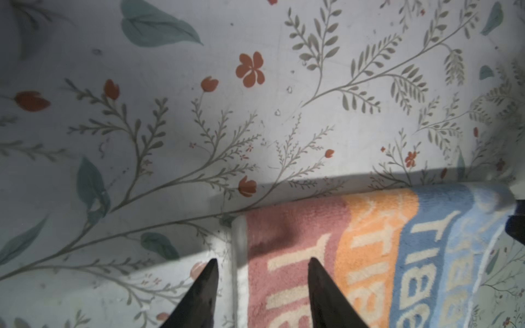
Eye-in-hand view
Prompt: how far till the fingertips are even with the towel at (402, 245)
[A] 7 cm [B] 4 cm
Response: [B]

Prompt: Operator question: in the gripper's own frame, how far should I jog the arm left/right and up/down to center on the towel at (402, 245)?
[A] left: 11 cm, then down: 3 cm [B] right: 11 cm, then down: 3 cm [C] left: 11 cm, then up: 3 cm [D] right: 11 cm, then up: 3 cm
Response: [B]

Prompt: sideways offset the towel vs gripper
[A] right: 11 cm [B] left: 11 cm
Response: [A]

